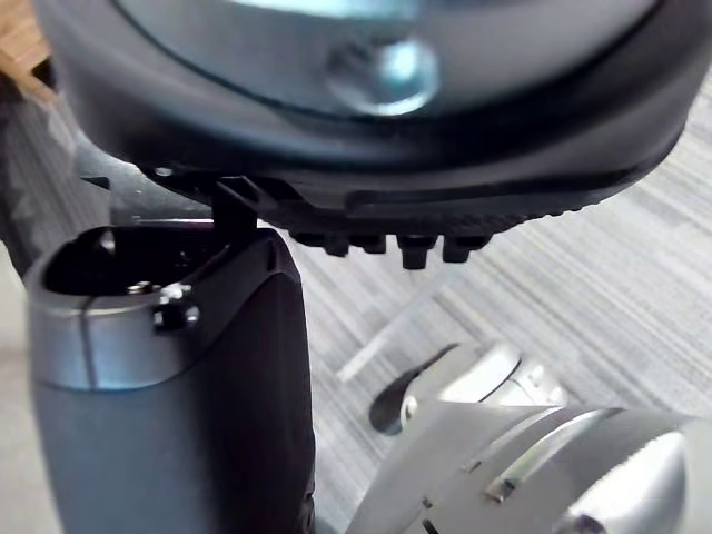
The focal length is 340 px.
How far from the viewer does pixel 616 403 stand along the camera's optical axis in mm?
501

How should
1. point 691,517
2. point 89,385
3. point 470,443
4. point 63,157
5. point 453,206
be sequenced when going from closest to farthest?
point 89,385, point 453,206, point 691,517, point 470,443, point 63,157

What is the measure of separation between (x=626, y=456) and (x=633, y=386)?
0.48 metres

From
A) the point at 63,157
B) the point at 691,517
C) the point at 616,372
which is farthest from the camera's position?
the point at 63,157

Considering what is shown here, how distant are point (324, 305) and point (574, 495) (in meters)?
0.48

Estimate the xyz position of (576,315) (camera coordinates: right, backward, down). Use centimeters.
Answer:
(33.6, -53.0, 6.9)

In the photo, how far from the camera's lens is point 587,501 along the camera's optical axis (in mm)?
129

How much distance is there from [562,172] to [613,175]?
0.01 meters

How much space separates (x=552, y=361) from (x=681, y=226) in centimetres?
30.1

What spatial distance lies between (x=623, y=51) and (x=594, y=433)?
0.539ft

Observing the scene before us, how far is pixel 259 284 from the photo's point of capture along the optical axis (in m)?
0.06

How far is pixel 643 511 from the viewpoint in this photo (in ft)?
0.41

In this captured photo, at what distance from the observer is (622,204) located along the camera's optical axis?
1.787ft

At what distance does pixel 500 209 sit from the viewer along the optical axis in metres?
0.07

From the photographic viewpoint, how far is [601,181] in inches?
2.46

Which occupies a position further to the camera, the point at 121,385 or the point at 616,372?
the point at 616,372

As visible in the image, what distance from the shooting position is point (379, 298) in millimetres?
579

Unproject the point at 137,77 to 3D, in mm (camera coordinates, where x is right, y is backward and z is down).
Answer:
(-31, -46, -27)

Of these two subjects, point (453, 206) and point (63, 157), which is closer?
point (453, 206)

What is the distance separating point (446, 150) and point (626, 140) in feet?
0.11

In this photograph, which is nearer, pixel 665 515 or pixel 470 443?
pixel 665 515

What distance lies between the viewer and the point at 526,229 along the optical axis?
22.04 inches

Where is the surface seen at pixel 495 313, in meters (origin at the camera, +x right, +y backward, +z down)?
(0.215, -0.547, 0.067)
